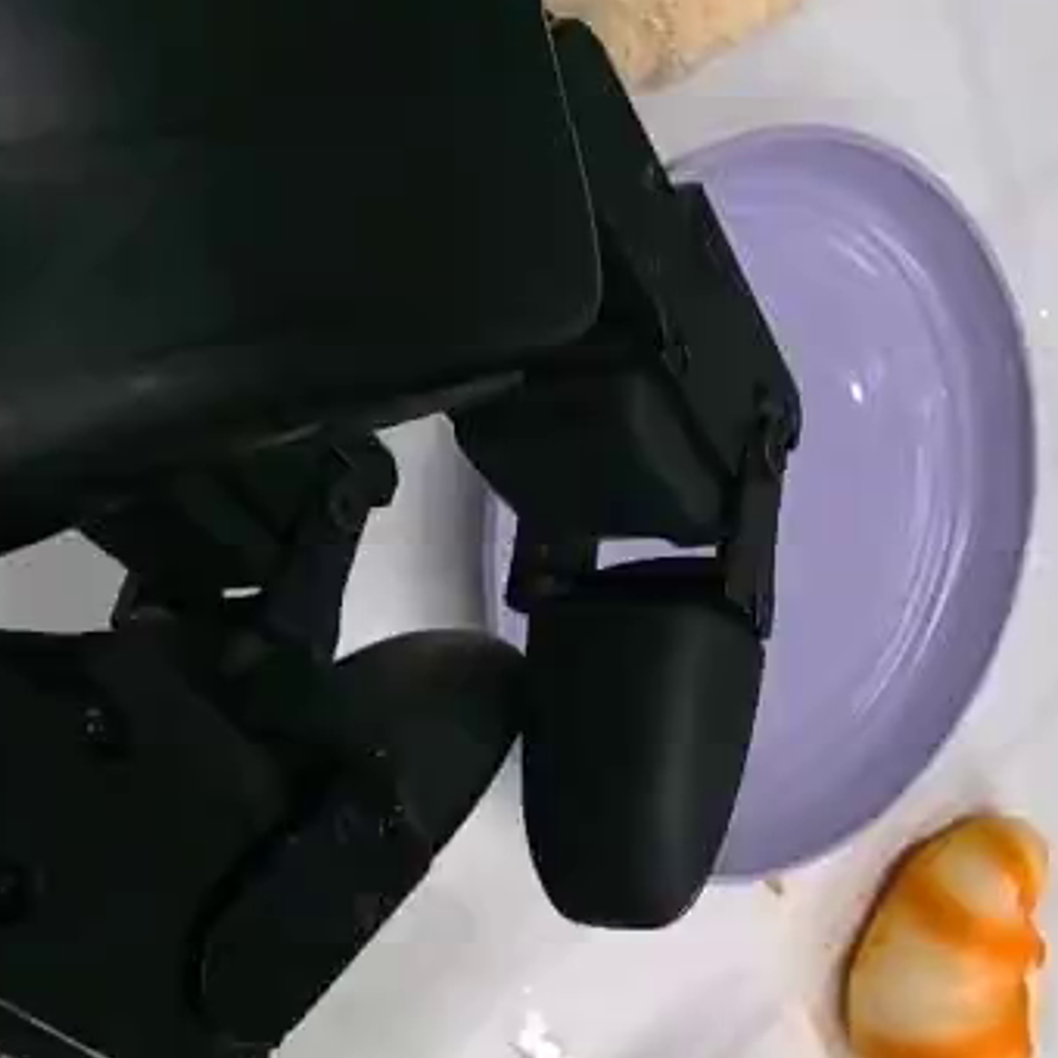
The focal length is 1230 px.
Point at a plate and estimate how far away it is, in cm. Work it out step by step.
Location: (869, 269)
Opposite edges: (845, 130), (885, 808)
Size in the image = sqrt((885 - 845)**2 + (808 - 130)**2) = 679 px
Physical size ~ 19.4 cm
Distance = focal length * physical size / size in the image = 1230 * 19.4 / 679 = 35.1 cm
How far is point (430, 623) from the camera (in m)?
0.29
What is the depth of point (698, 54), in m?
0.29
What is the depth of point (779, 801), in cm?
36.6
